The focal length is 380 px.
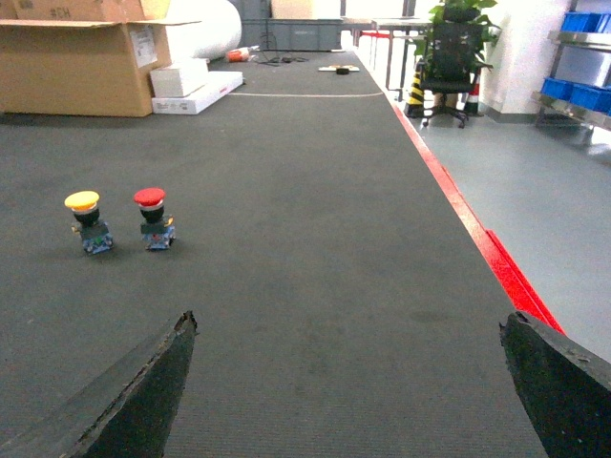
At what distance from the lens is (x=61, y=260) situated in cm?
49.4

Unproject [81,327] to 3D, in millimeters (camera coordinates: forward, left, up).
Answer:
(393, 237, -92)

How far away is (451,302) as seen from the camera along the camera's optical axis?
1.420ft

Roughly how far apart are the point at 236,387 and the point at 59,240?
0.374 metres

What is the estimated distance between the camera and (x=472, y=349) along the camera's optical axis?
1.223ft

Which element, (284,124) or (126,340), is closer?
(126,340)

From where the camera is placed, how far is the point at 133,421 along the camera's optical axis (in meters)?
0.072

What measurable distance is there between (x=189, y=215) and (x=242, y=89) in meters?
1.047

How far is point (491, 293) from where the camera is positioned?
447 millimetres

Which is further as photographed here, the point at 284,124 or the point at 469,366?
the point at 284,124

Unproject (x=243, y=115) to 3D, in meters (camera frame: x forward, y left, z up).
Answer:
(1.142, 0.201, 0.367)

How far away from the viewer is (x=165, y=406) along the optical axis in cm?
8.5

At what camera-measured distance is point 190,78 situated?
1178 millimetres

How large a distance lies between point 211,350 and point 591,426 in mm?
339

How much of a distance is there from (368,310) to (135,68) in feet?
3.302

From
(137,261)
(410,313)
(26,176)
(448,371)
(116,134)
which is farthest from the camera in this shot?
(116,134)

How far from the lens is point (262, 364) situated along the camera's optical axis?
354 millimetres
